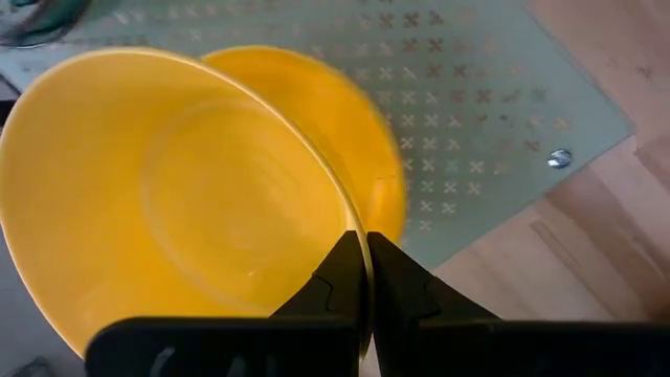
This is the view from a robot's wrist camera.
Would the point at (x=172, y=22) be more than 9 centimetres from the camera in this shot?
Yes.

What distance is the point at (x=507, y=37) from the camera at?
Around 14.6 centimetres.

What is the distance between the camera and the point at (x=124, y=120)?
Around 12.1 centimetres.

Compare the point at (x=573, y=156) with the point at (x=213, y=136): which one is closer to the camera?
The point at (x=213, y=136).

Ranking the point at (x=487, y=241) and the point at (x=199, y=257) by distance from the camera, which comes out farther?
The point at (x=487, y=241).

